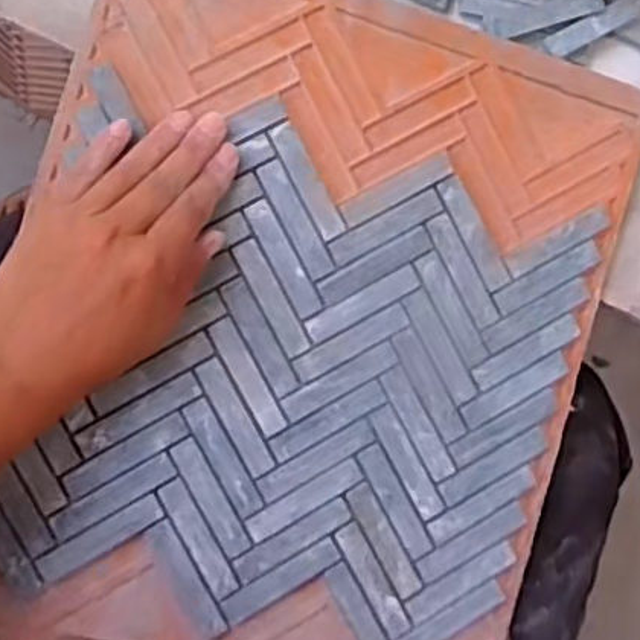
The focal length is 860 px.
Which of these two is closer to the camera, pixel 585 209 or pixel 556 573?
pixel 585 209

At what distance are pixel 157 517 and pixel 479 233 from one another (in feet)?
0.697

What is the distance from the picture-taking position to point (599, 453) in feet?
1.699

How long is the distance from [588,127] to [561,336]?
11.1 centimetres

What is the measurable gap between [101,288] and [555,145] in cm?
24.3

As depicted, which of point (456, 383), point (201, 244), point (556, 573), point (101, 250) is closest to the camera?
point (101, 250)

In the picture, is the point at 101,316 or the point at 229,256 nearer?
the point at 101,316

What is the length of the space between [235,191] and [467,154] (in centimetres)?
12.1

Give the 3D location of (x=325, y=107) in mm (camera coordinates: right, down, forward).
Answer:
(3, -108, 427)

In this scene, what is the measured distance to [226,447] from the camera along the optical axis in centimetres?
43.8

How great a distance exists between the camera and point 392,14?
423 mm

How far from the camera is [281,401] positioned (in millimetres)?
439

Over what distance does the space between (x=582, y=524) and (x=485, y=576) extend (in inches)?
3.25

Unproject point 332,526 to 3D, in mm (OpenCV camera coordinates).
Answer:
(7, 101, 450)

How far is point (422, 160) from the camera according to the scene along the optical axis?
0.436 meters

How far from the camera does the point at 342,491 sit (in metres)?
0.450

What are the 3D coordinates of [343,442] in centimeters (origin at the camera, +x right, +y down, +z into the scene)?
(1.2, 6.0, 44.7)

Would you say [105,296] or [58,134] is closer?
[105,296]

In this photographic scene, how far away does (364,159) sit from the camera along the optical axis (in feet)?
1.420

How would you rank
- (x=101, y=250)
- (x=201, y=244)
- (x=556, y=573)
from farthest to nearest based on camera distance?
(x=556, y=573) → (x=201, y=244) → (x=101, y=250)

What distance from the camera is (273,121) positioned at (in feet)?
1.384

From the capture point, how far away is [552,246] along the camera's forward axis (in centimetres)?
44.9

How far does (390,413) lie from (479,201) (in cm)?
11.8
